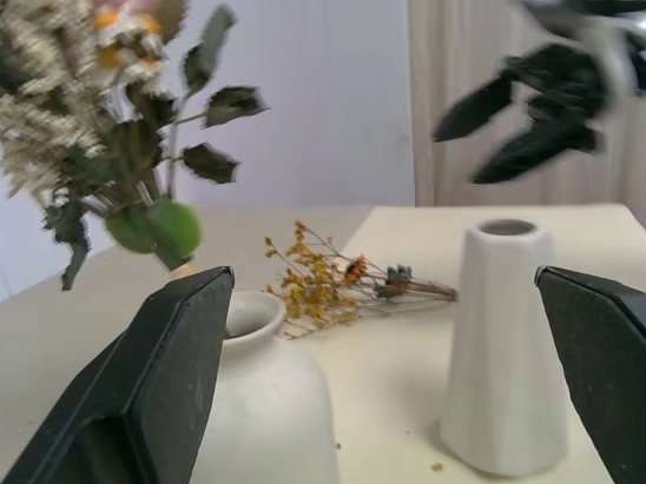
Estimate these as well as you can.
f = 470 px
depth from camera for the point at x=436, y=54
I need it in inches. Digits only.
48.3
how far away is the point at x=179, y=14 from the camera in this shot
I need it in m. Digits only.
0.229
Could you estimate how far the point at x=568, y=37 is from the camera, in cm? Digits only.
29.1
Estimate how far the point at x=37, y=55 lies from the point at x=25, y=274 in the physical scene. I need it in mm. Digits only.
540
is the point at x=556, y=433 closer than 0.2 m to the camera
nope
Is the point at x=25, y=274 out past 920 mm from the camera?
nope
